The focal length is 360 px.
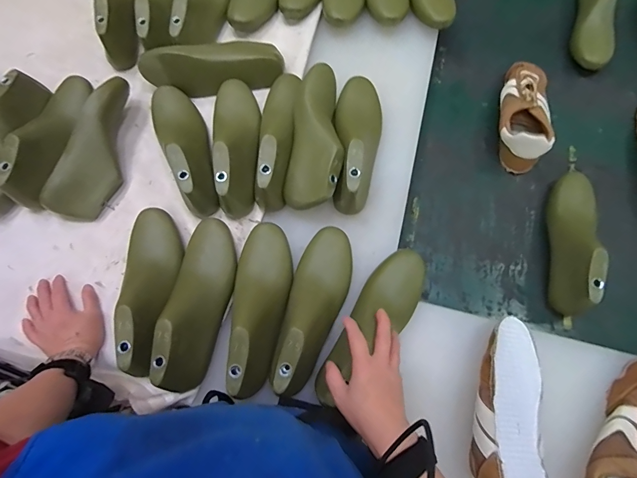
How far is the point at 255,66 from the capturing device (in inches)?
24.37

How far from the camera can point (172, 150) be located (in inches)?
20.73

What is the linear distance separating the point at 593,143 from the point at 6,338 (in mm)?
1059

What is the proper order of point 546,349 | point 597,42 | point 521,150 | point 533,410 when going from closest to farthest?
point 533,410
point 546,349
point 521,150
point 597,42

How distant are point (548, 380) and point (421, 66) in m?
0.574

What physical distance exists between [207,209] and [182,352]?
0.223 m

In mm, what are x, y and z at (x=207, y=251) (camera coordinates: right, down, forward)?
(-163, 19, 520)

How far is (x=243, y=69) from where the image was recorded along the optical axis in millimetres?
620

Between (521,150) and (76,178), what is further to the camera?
(521,150)

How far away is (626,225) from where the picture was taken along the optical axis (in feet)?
2.037

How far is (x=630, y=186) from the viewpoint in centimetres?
64.1

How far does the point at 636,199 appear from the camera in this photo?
633mm

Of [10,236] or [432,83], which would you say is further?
[432,83]

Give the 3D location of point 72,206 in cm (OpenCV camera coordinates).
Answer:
(-39.2, -5.2, 56.5)

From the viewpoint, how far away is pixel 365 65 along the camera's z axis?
0.662 m

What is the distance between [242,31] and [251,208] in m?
0.375

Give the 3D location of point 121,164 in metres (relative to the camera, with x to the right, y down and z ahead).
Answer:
(-0.336, -0.127, 0.606)

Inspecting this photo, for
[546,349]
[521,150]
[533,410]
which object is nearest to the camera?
[533,410]

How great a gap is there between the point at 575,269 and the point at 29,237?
0.859 m

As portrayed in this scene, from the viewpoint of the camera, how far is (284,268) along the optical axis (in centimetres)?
53.1

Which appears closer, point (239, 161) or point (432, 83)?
point (239, 161)

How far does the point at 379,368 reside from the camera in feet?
1.360

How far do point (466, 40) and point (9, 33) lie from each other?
3.079 ft
